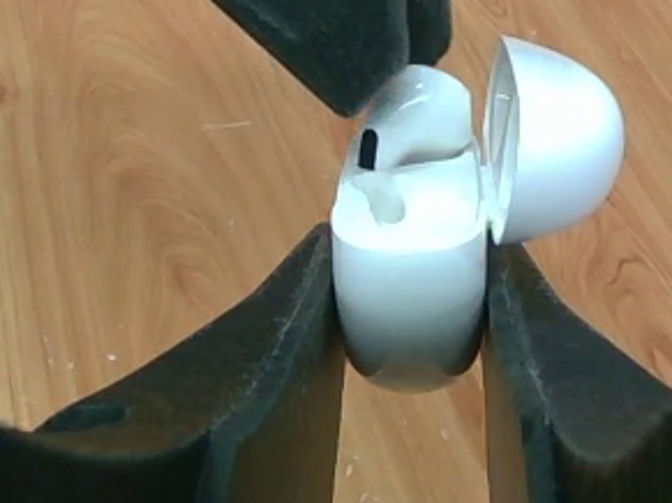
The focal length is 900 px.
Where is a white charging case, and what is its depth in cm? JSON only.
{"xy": [412, 220], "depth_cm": 11.4}
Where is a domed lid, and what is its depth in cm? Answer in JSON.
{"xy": [550, 116], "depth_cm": 11.2}
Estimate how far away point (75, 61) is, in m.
0.43
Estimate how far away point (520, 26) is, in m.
0.52
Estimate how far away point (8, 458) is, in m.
0.04
